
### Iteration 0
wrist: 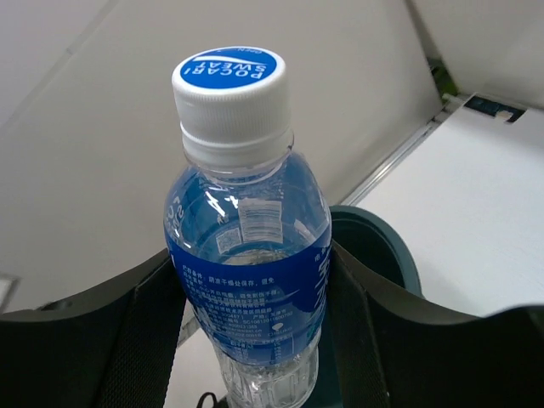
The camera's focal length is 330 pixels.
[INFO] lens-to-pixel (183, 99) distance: 84 mm
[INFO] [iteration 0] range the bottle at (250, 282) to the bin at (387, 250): 266 mm

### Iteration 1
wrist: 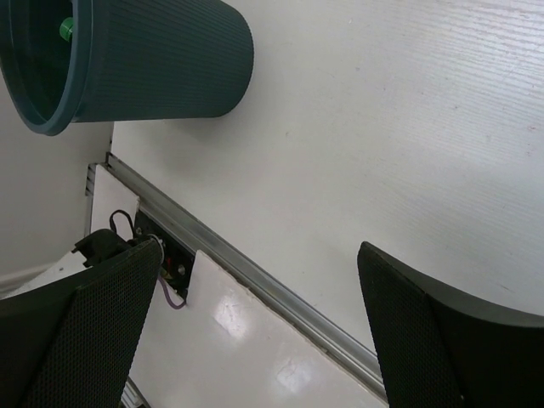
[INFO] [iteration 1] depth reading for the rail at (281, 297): 498 mm
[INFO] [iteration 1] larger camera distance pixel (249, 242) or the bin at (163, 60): pixel (249, 242)
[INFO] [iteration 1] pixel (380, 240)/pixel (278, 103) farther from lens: pixel (278, 103)
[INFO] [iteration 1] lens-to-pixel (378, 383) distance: 417 mm
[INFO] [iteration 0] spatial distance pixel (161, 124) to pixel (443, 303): 522 mm
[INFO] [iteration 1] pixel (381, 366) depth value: 118 mm
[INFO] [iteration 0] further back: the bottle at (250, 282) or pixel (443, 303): pixel (443, 303)
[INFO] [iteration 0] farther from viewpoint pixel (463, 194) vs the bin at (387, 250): pixel (463, 194)
